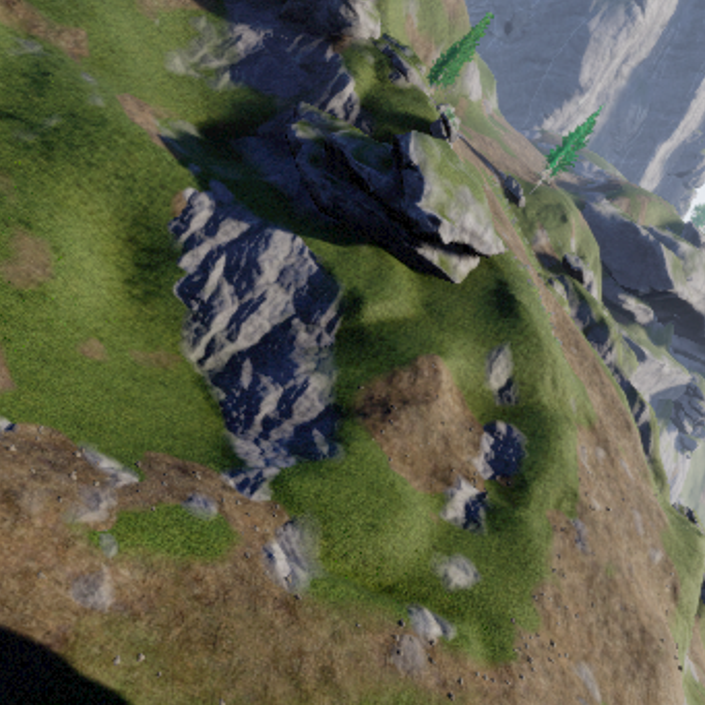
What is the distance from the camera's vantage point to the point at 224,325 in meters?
41.5

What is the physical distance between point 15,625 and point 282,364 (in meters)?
24.9

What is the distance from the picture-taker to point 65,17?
5123 cm

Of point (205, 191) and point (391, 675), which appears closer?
point (391, 675)

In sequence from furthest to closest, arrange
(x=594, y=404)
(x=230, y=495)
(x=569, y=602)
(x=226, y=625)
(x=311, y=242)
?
(x=594, y=404) → (x=311, y=242) → (x=569, y=602) → (x=230, y=495) → (x=226, y=625)

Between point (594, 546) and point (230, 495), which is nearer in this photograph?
point (230, 495)

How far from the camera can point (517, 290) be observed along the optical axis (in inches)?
2036

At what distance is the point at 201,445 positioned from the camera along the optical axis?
1260 inches

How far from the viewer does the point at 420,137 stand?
1863 inches

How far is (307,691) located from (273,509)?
937cm

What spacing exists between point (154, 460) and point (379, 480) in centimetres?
1127

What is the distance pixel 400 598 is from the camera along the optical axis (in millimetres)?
27943

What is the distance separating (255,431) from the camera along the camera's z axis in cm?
3524

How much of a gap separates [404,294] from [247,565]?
26.7 m

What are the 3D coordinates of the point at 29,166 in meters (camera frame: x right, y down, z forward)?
(-18.90, -10.57, 40.61)

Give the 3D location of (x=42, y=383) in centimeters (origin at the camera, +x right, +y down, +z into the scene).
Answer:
(-1372, 153, 2925)

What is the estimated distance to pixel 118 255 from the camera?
136 ft

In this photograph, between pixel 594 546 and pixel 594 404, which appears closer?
pixel 594 546

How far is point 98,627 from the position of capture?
18.0 m

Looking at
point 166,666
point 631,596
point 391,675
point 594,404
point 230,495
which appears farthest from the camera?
point 594,404

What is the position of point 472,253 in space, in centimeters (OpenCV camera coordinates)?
(915, -714, 5206)

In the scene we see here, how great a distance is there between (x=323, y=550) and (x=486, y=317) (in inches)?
1007

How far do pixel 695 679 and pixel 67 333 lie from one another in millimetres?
47390
